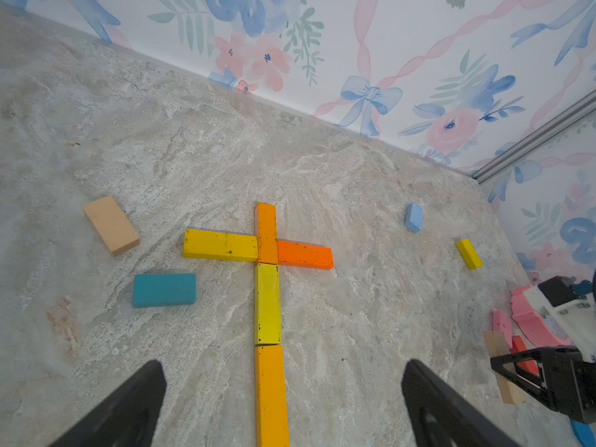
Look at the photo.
In the actual world, the spot at pixel (361, 236) is how far from the spot at pixel (22, 368) in millimetres? Tell me briefly. Roughly 429 mm.
Of the spot at pixel (413, 88) and the spot at pixel (361, 236), which lies nearer to the camera? Tell me briefly. The spot at pixel (361, 236) is closer.
The spot at pixel (372, 167) is how far from the camera in millimetres? Tell me briefly. 560 mm from the camera.
Give me the range from the camera to the spot at pixel (22, 368). [millimetres] Tell me briefly. 190 mm, roughly.
